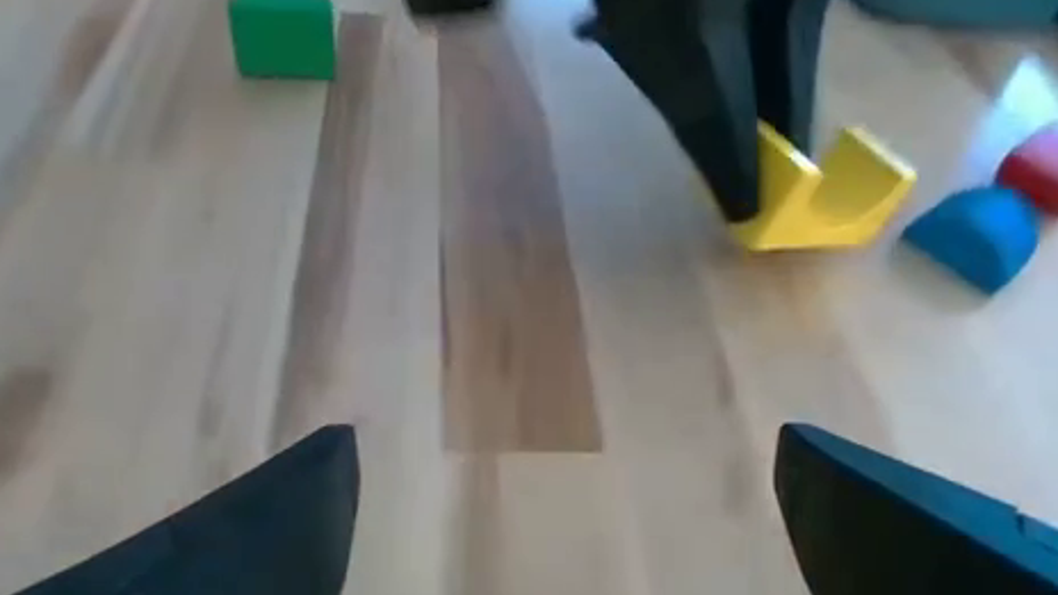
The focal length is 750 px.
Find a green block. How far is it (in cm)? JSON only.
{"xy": [281, 14], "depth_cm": 27.5}
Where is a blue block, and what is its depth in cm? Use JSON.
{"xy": [977, 233], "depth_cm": 26.0}
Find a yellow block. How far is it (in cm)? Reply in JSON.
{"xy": [803, 215], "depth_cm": 23.9}
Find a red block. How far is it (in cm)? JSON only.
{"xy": [1056, 165], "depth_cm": 28.9}
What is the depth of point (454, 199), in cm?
25.9
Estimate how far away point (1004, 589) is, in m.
0.065
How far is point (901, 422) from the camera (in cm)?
21.9
